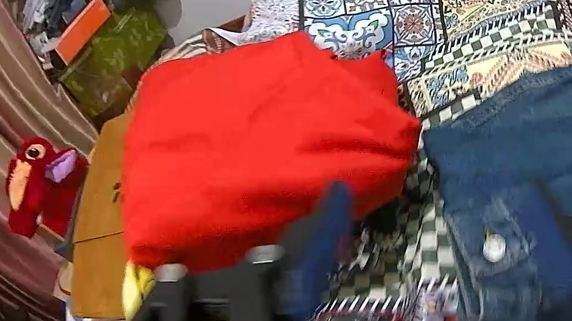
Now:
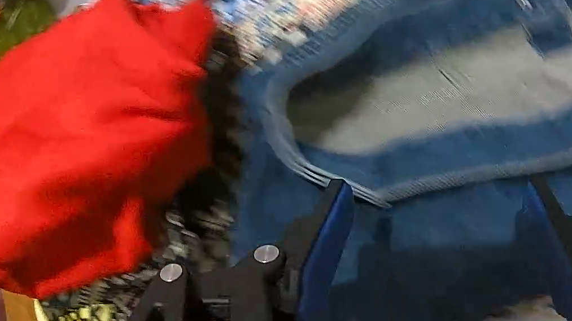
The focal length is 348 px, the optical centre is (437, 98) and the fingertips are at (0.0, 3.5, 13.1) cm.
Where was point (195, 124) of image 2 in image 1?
[408, 162]
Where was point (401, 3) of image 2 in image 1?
[556, 83]
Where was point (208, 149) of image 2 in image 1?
[402, 185]
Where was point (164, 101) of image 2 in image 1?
[386, 139]
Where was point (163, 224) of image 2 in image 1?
[356, 239]
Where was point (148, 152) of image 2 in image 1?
[370, 179]
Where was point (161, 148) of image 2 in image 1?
[382, 177]
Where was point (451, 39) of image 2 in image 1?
out of view
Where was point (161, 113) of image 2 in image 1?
[382, 149]
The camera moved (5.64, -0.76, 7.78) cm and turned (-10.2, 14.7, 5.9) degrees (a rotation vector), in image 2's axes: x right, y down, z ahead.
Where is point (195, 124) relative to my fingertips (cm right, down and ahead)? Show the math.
Match in image 1: (408, 162)
Lens distortion: too large to triangulate
Depth by eye ~ 16.8 cm
Right of the camera ~ -14.3 cm
Down from the camera ~ 1.5 cm
From the fingertips = (right, down, depth) - fingertips = (-14.3, 1.5, 16.8) - (0.0, 3.5, 13.1) = (-14.3, -2.0, 3.7) cm
Is that point where the fingertips would close? no
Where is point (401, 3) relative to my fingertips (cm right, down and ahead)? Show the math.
Match in image 1: (556, 83)
Lens distortion: too large to triangulate
Depth by eye ~ 25.4 cm
Right of the camera ~ -2.8 cm
Down from the camera ~ -7.1 cm
From the fingertips = (right, down, depth) - fingertips = (-2.8, -7.1, 25.4) - (0.0, 3.5, 13.1) = (-2.8, -10.6, 12.3) cm
Is that point where the fingertips would close? no
